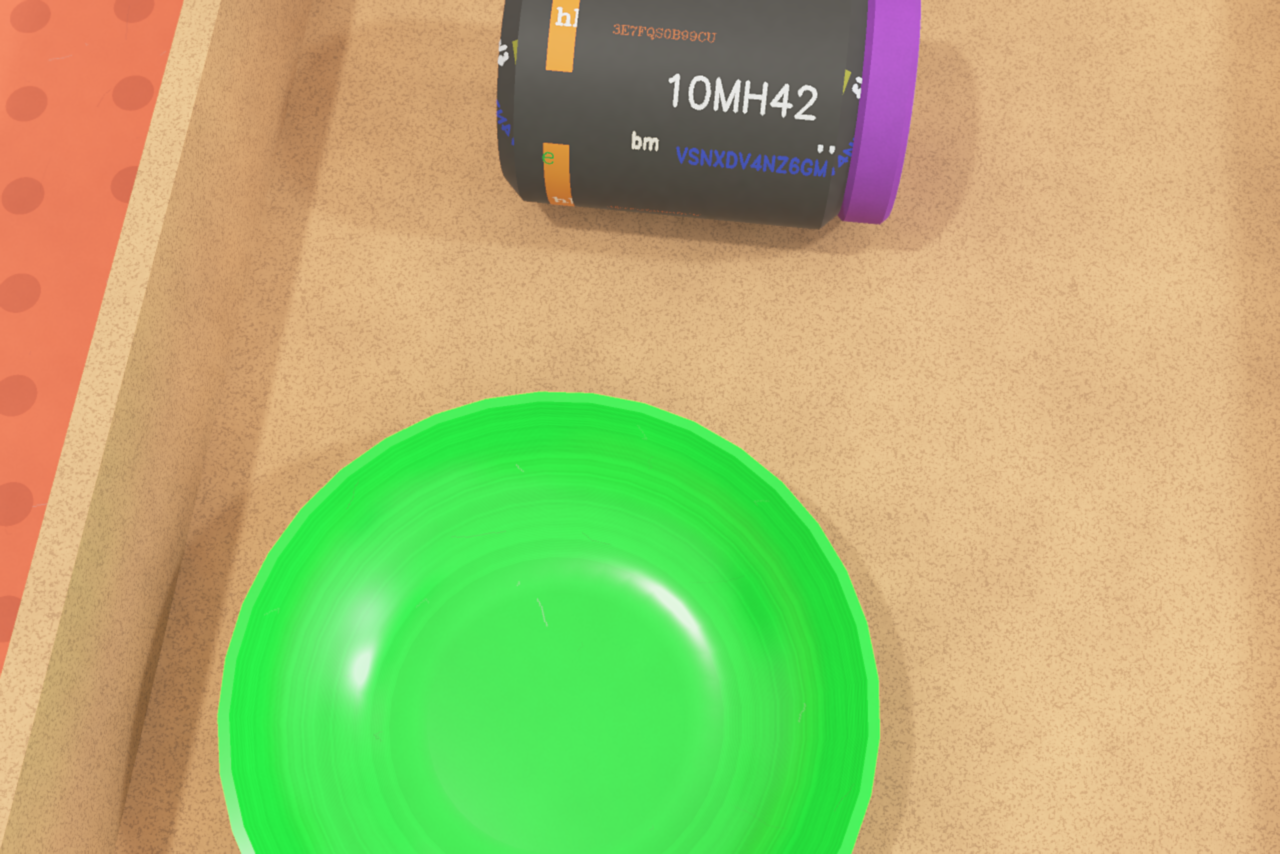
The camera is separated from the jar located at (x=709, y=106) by 41 centimeters.
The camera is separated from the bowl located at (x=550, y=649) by 42 centimeters.
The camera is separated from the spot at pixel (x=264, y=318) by 46 centimeters.
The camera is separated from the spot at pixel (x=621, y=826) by 40 centimeters.
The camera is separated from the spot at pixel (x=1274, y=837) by 40 centimeters.
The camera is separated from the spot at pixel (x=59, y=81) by 50 centimeters.
